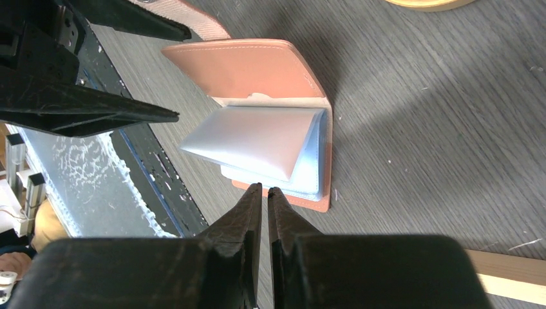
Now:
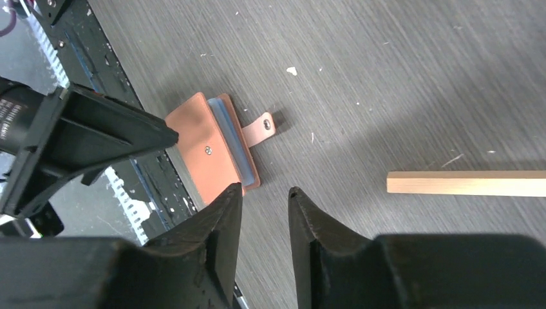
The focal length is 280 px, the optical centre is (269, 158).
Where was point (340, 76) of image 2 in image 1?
[366, 128]
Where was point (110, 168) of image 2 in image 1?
[141, 200]
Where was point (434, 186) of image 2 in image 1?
[495, 285]
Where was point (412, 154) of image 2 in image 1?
[464, 229]
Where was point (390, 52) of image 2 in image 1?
[432, 101]
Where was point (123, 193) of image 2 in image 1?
[156, 224]
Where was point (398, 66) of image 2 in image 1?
[443, 120]
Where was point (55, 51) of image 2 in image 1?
hidden
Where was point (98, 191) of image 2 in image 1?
[136, 220]
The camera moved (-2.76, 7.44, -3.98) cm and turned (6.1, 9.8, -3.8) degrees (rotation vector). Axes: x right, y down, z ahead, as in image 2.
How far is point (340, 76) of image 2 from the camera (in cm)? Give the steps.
Same point in image 1: (366, 128)
Lens distortion: small
Corrected for the turn = (366, 128) rotated by (-6.1, -9.8, 3.8) degrees = (315, 163)
Disparity in y = 163 - 76 = 87 px
Pixels from centre = 163 - 158 = 5 px
Depth = (focal length * move down - pixels from centre * move ahead) / disparity = (280 * 7.44 - 5 * (-3.98)) / 87 = (2083.2 - (-19.9)) / 87 = 2103.1 / 87 = 24.2 cm
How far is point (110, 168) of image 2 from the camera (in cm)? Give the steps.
Same point in image 1: (141, 200)
Lens distortion: small
Corrected for the turn = (141, 200) rotated by (-6.1, -9.8, 3.8) degrees = (70, 226)
Disparity in y = 226 - 168 = 58 px
Pixels from centre = 226 - 158 = 68 px
Depth = (focal length * move down - pixels from centre * move ahead) / disparity = (280 * 7.44 - 68 * (-3.98)) / 58 = (2083.2 - (-270.64)) / 58 = 2353.84 / 58 = 40.6 cm
